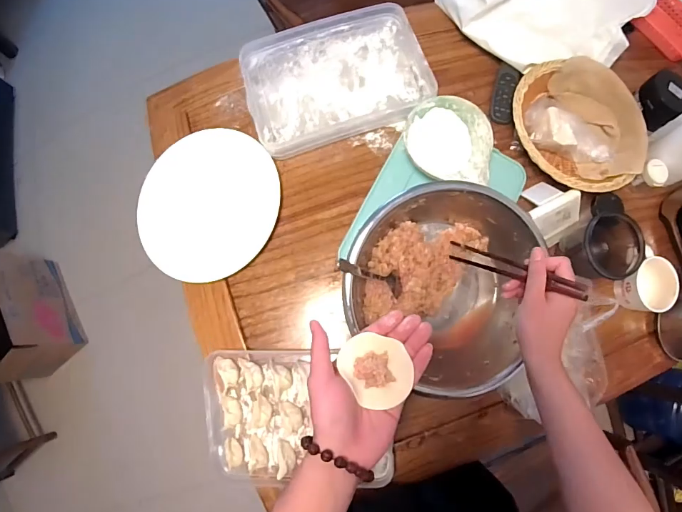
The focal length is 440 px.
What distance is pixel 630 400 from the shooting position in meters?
1.07

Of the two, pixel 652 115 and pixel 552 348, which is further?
pixel 652 115

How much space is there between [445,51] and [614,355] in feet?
2.00

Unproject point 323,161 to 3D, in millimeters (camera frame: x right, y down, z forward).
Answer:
(-31, -148, 684)

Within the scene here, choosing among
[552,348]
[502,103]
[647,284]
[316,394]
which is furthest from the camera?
[502,103]

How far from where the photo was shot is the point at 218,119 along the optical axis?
71.3 centimetres

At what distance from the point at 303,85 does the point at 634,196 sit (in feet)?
1.99

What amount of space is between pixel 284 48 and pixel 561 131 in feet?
1.55

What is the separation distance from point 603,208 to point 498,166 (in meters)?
0.18

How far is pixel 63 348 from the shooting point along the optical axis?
140.4 cm

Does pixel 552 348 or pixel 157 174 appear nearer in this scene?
pixel 552 348

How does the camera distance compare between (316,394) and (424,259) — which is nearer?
(316,394)

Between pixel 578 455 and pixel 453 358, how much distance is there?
26.6cm

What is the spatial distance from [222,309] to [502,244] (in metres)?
0.43

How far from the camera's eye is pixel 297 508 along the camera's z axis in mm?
329

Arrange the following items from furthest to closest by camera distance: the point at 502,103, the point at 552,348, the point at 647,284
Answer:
the point at 502,103 → the point at 647,284 → the point at 552,348

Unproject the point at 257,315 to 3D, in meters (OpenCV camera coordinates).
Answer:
(-0.128, 0.088, 0.657)

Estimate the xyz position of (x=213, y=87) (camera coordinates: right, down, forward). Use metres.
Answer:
(-0.235, -0.300, 0.720)

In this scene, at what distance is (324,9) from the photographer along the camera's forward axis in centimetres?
113.2

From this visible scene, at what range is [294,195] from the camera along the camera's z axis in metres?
0.68

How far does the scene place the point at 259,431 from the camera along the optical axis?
63.6cm

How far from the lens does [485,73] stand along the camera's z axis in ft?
2.27

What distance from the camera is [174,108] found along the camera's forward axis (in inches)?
28.42
